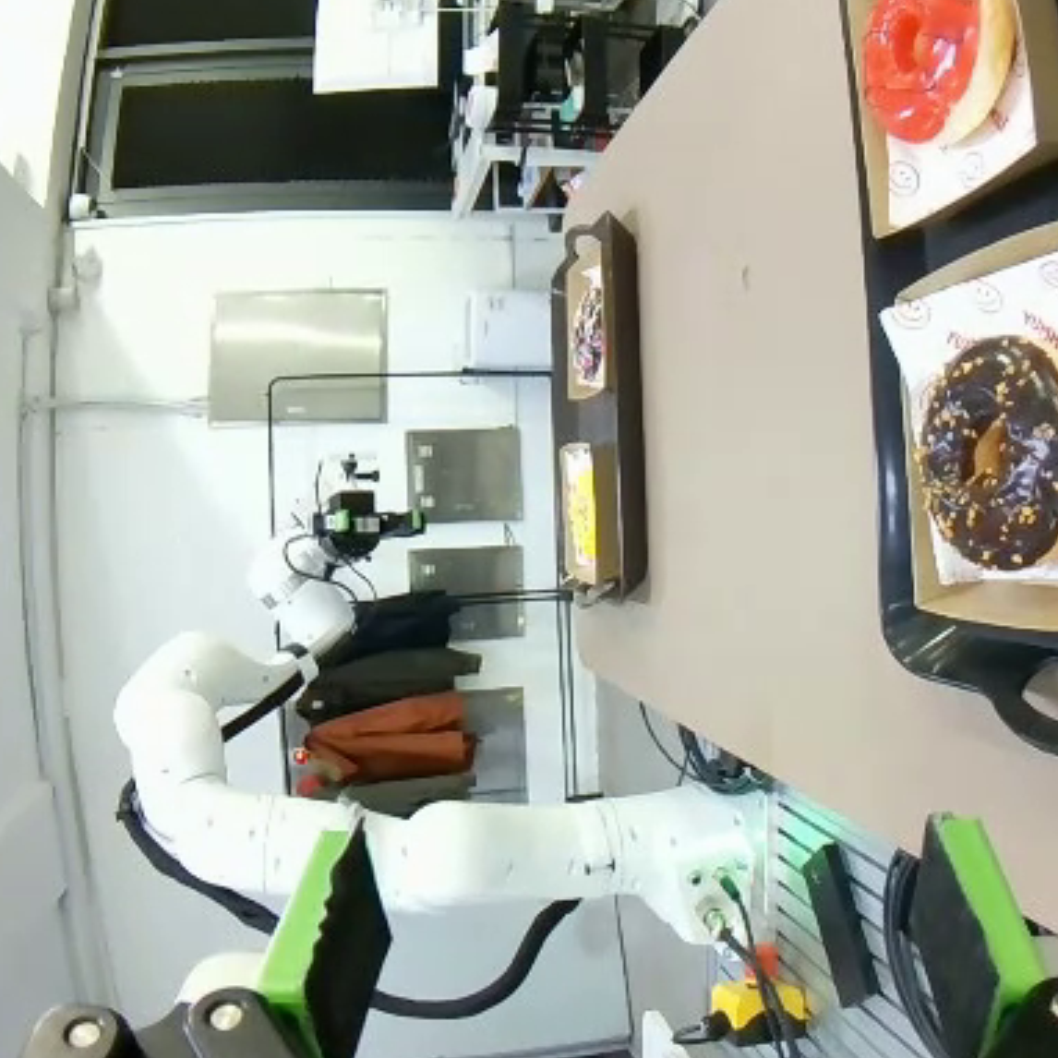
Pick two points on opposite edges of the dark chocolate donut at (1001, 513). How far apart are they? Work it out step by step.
True size ~ 9.3 cm
Opposite edges: (994, 569), (1005, 336)
Size in the image = sqrt((1005 - 994)**2 + (569 - 336)**2) = 233 px
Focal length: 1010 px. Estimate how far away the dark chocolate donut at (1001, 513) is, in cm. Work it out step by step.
Depth = focal length * true size / size in the image = 1010 * 9.3 / 233 = 40.3 cm
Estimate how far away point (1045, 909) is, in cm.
41.0
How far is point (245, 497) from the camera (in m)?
4.096
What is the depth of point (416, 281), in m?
4.264
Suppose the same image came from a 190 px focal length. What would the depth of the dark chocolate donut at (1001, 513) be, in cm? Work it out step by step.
Depth = focal length * true size / size in the image = 190 * 9.3 / 233 = 7.6 cm
